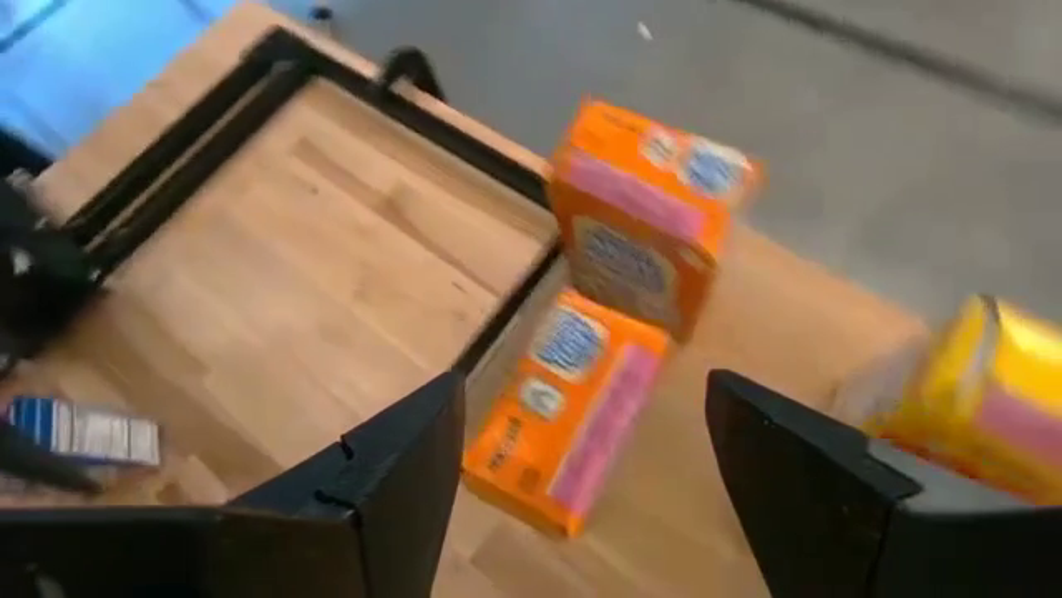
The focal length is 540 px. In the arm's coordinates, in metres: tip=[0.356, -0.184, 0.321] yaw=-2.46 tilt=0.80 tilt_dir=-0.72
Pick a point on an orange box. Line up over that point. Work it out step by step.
Orange box: pixel (569, 404)
Going straight down, the gripper lands at: (610, 441)
Error right in the image ~ -0.012 m
Error up in the image ~ 0.011 m
Image right, in the arm's axes = (cos(yaw), sin(yaw)) = (cos(-2.46), sin(-2.46)) = (-0.777, -0.630)
Image up, in the arm's axes = (-sin(yaw), cos(yaw)) = (0.630, -0.777)
Move = error right * image right + error up * image up = -0.012 * (-0.777, -0.630) + 0.011 * (0.630, -0.777) = (0.016, -0.001) m
New position = tip + move = (0.356, -0.184) + (0.016, -0.001) = (0.372, -0.185) m
Length of the move = sqrt(0.016**2 + (-0.001)**2) = 0.016 m
Already lined up (within 0.02 m)? 0.016 < 0.02, so yes
